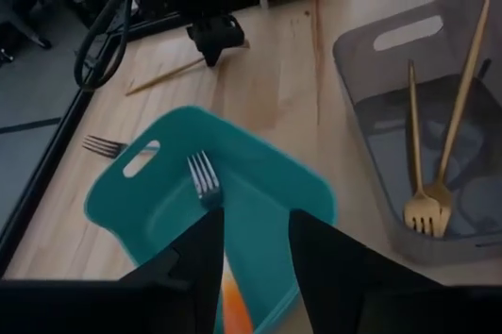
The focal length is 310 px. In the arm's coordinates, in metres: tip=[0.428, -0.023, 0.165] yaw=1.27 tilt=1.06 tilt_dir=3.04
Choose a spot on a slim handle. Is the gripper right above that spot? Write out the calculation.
Slim handle: at (478, 37)
Spot straight below the gripper: (322, 325)
Gap right in the image ≈ 0.163 m
Gap up in the image ≈ 0.176 m
Image right, in the arm's axes = (cos(yaw), sin(yaw)) = (cos(1.27), sin(1.27)) = (0.296, 0.955)
Image up, in the arm's axes = (-sin(yaw), cos(yaw)) = (-0.955, 0.296)
Move = gap right × image right + gap up × image up = 0.163 × (0.296, 0.955) + 0.176 × (-0.955, 0.296) = (-0.120, 0.208) m
Target = tip + move = (0.428, -0.023) + (-0.120, 0.208) = (0.308, 0.185) m
Length of the move = √((-0.120)² + 0.208²) = 0.240 m
Lined up (within 0.02 m)? 0.240 ≥ 0.02, so no
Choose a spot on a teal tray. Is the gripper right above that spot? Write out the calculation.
Teal tray: at (144, 206)
Spot straight below the gripper: (322, 325)
Gap right in the image ≈ -0.161 m
Gap up in the image ≈ 0.123 m
Image right, in the arm's axes = (cos(yaw), sin(yaw)) = (cos(1.27), sin(1.27)) = (0.296, 0.955)
Image up, in the arm's axes = (-sin(yaw), cos(yaw)) = (-0.955, 0.296)
Move = gap right × image right + gap up × image up = -0.161 × (0.296, 0.955) + 0.123 × (-0.955, 0.296) = (-0.165, -0.117) m
Target = tip + move = (0.428, -0.023) + (-0.165, -0.117) = (0.263, -0.140) m
Length of the move = √((-0.165)² + (-0.117)²) = 0.202 m
Lined up (within 0.02 m)? 0.202 ≥ 0.02, so no
